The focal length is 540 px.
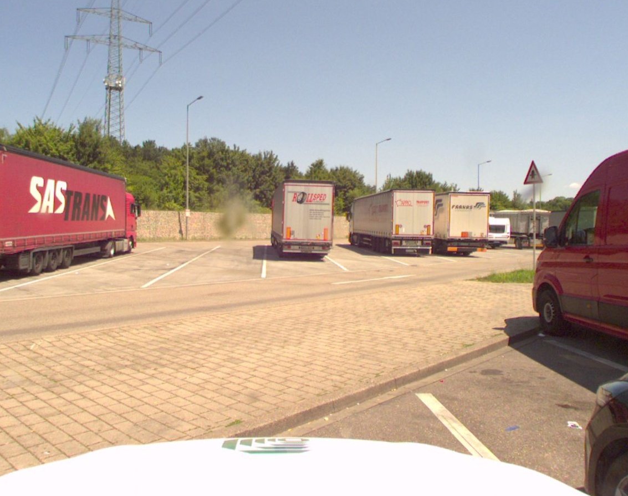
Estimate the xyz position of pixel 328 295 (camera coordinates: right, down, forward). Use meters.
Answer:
(0.27, 1.10, 12.98)

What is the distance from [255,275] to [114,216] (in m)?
9.92

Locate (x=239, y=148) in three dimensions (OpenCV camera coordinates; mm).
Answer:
(-8886, -11280, 60756)

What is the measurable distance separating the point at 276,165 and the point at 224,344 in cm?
5758

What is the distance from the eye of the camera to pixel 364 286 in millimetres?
15148

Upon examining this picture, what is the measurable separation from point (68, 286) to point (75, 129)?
3215cm

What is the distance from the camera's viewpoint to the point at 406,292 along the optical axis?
41.5ft

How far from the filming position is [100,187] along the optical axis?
23.1 m

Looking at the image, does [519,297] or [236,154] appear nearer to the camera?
[519,297]

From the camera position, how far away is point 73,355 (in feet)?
19.4

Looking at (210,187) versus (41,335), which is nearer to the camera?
(41,335)

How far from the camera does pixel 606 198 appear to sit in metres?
7.06

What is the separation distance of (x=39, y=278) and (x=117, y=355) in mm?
12390

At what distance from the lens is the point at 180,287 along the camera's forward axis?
15.4 metres

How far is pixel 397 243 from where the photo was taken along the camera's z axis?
108 feet

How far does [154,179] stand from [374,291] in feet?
142

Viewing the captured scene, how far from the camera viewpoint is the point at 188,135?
46939 millimetres

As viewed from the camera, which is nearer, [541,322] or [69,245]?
[541,322]

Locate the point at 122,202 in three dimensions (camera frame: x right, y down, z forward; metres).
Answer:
(-10.05, -2.32, 26.82)

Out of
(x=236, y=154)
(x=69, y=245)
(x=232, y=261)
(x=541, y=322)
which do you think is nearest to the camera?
(x=541, y=322)

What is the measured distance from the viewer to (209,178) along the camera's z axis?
55091 millimetres

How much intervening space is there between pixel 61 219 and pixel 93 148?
2785 centimetres

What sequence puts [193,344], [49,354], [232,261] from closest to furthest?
[49,354] → [193,344] → [232,261]
